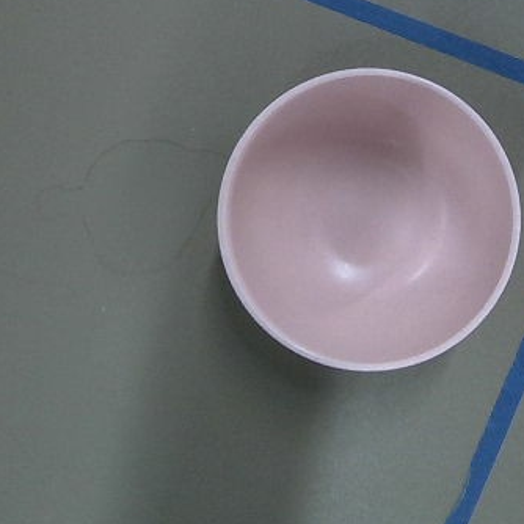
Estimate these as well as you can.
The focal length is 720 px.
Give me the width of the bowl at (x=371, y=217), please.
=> Approximately 126 mm.
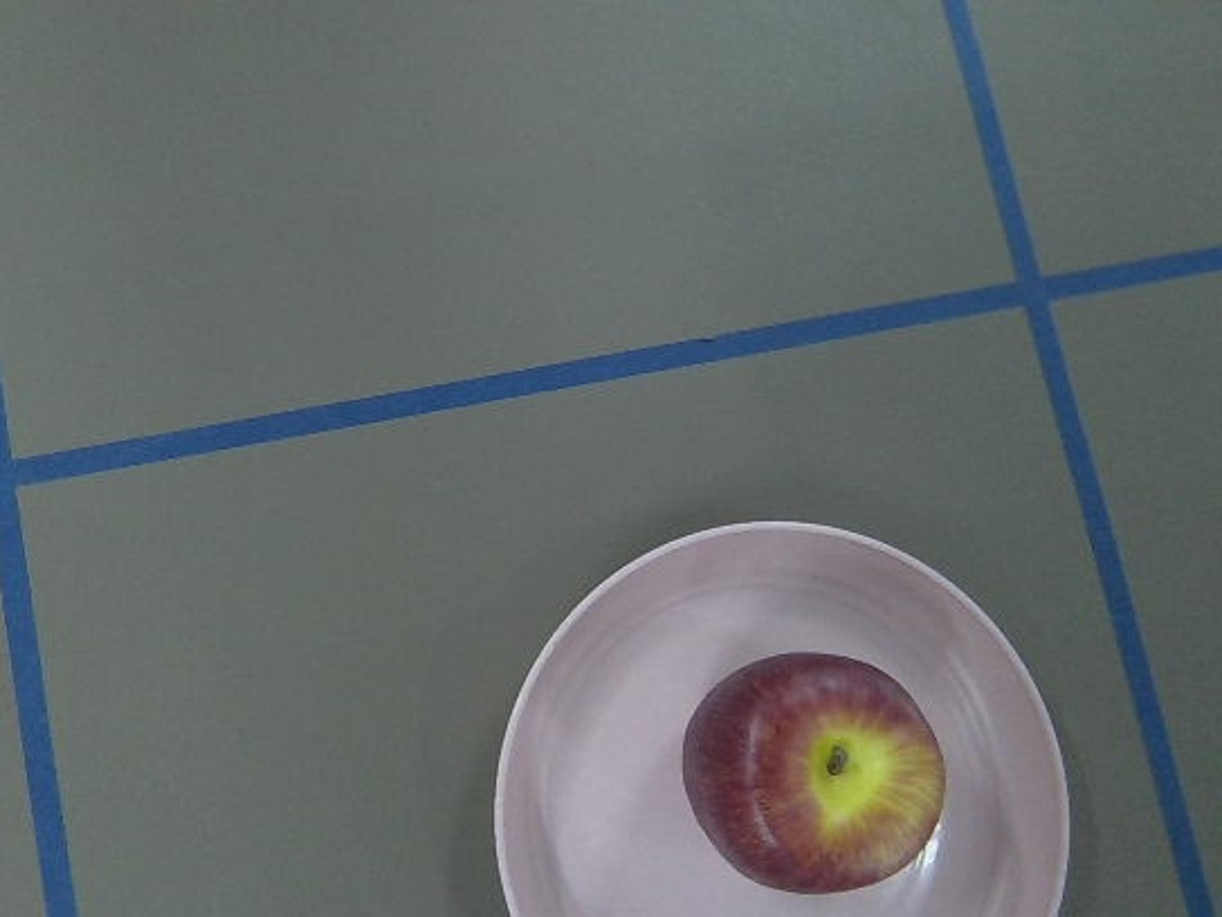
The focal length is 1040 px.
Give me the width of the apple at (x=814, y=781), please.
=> Approximately 80 mm.
